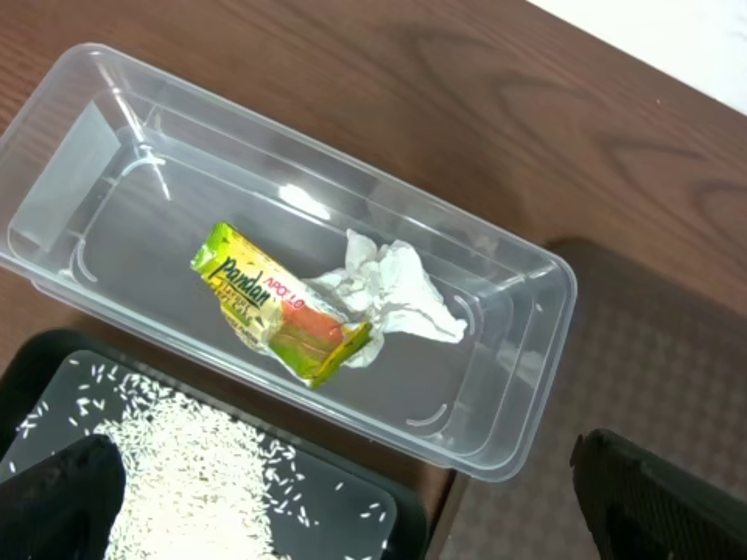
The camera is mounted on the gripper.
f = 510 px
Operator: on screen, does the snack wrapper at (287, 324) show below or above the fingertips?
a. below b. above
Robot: b. above
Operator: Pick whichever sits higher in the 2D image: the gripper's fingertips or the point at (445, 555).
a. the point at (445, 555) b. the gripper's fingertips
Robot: b. the gripper's fingertips
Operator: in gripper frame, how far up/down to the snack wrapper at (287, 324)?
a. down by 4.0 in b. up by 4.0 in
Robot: a. down by 4.0 in
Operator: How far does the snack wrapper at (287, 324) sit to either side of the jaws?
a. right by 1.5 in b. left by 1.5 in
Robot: b. left by 1.5 in
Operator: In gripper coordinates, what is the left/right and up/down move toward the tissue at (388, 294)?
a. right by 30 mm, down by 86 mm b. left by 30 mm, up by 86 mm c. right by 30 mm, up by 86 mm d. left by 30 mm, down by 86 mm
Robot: a. right by 30 mm, down by 86 mm
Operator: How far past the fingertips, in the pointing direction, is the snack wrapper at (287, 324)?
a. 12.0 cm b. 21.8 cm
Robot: b. 21.8 cm
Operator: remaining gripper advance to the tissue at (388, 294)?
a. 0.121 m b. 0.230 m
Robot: b. 0.230 m
